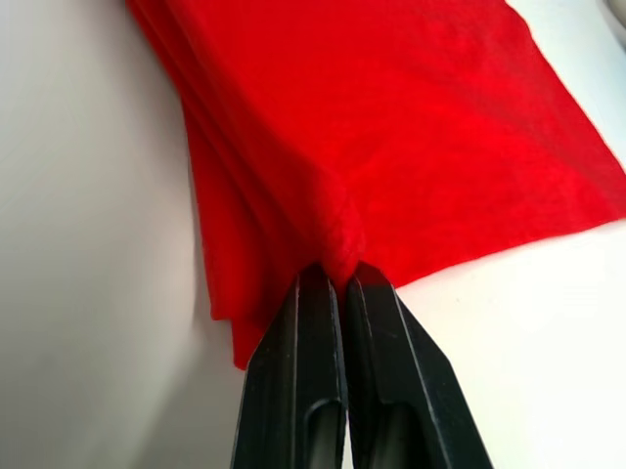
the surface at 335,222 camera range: 8.7 cm.
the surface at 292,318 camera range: 6.9 cm.
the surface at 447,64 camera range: 20.5 cm.
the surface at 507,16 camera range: 25.2 cm.
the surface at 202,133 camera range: 11.3 cm.
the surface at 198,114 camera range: 11.1 cm.
